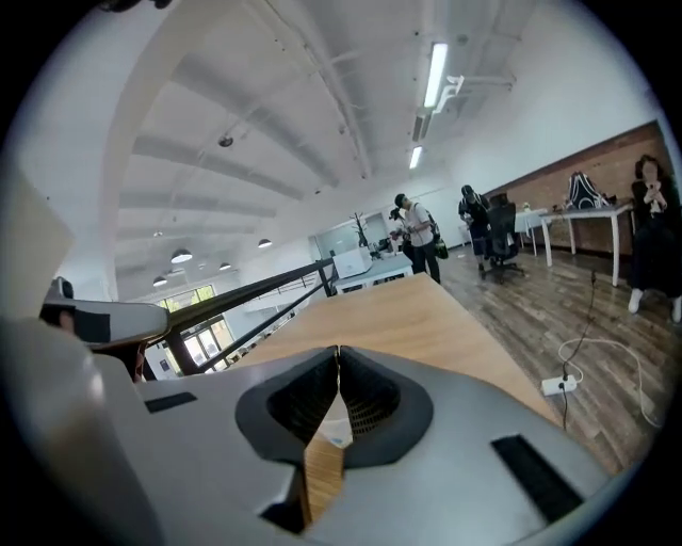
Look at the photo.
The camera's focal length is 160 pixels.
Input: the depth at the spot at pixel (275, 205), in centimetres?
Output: ~562 cm
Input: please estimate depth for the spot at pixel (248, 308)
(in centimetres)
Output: ~727 cm
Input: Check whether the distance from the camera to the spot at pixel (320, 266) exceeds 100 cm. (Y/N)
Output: Y
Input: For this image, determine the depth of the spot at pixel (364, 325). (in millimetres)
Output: ~610 mm
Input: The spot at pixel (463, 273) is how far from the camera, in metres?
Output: ~2.60 m
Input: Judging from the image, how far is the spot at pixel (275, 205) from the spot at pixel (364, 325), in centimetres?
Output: ~626 cm
